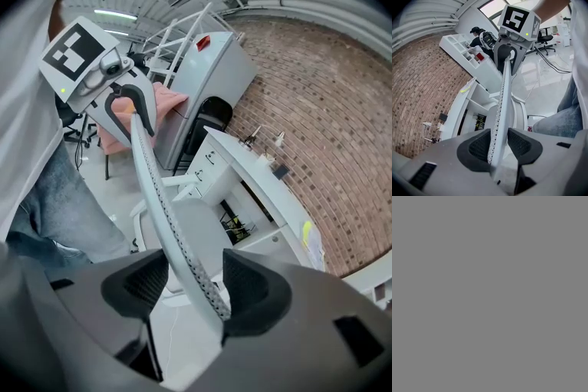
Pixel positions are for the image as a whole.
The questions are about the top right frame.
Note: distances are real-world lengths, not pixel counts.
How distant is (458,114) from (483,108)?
1.374 feet

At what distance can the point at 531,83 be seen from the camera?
95.3cm

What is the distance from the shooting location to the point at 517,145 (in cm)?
6.6

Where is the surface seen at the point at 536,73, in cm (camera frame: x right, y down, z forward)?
(100.7, -54.3, 98.2)

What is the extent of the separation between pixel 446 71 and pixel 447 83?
27.8 centimetres

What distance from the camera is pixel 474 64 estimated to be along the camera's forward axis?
1357 millimetres

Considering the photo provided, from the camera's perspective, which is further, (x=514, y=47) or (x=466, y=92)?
(x=466, y=92)

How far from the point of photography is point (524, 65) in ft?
4.525

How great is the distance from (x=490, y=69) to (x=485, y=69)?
0.133 metres

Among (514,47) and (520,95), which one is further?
(520,95)

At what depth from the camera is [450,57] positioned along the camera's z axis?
1.133 meters

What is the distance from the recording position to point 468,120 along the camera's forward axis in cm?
109.2

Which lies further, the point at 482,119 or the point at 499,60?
the point at 482,119

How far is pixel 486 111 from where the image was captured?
3.386 ft

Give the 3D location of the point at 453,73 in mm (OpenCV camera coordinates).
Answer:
(-844, -534, 1160)

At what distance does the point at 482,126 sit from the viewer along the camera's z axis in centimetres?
117.4

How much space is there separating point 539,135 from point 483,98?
1.186m

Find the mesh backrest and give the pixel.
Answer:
(544,32)
